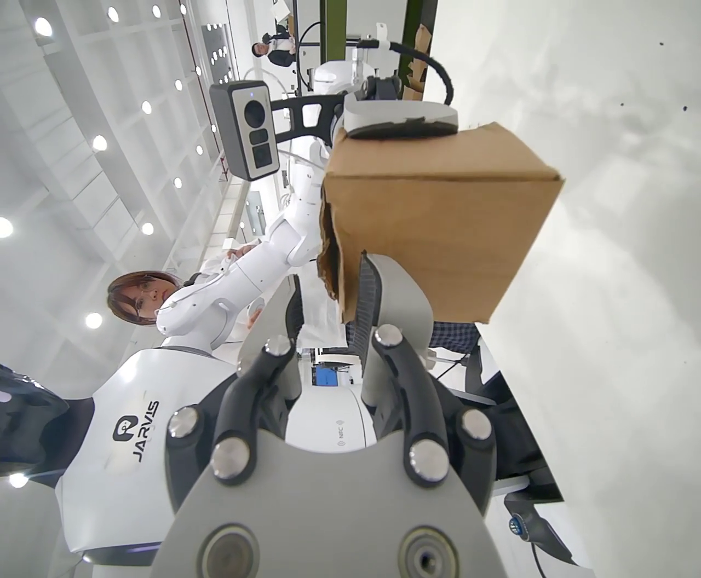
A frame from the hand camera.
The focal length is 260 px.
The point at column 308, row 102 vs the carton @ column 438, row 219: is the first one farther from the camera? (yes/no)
yes
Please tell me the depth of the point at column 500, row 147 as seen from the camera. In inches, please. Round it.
about 4 inches
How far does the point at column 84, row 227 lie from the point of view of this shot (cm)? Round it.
about 332 centimeters
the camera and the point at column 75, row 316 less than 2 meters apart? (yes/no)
no
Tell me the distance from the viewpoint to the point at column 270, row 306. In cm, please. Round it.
about 10 centimeters
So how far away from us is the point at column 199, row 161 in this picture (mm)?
about 5589 millimeters
